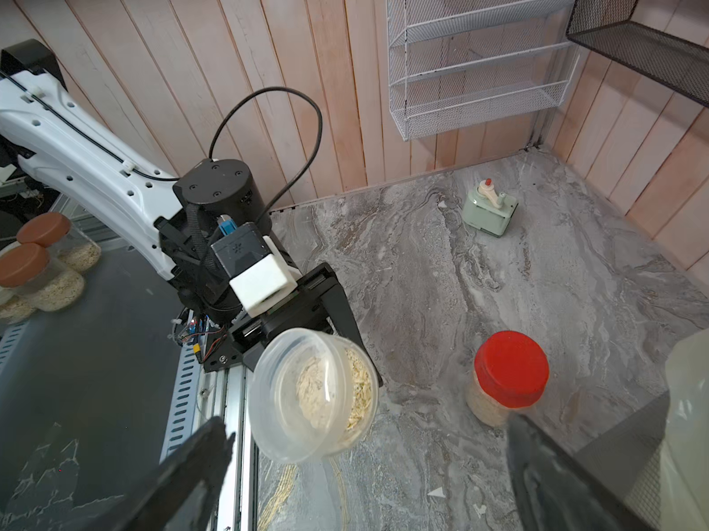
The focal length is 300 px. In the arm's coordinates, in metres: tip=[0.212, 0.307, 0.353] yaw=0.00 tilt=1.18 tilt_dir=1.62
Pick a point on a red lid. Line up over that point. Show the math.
Red lid: pixel (510, 364)
Spot straight below the gripper: (403, 510)
Offset right in the picture ≈ 0.121 m
Offset up in the picture ≈ 0.106 m
Picture right, in the arm's axes = (cos(yaw), sin(yaw)) = (cos(0.00), sin(0.00)) = (1.000, 0.000)
Picture up, in the arm's axes = (-sin(yaw), cos(yaw)) = (0.000, 1.000)
Move = offset right × picture right + offset up × picture up = 0.121 × (1.000, 0.000) + 0.106 × (0.000, 1.000) = (0.121, 0.106) m
Target = tip + move = (0.212, 0.307) + (0.121, 0.106) = (0.333, 0.413) m
Length of the move = √(0.121² + 0.106²) = 0.161 m
Lined up before moving (within 0.02 m)? 0.161 ≥ 0.02, so no
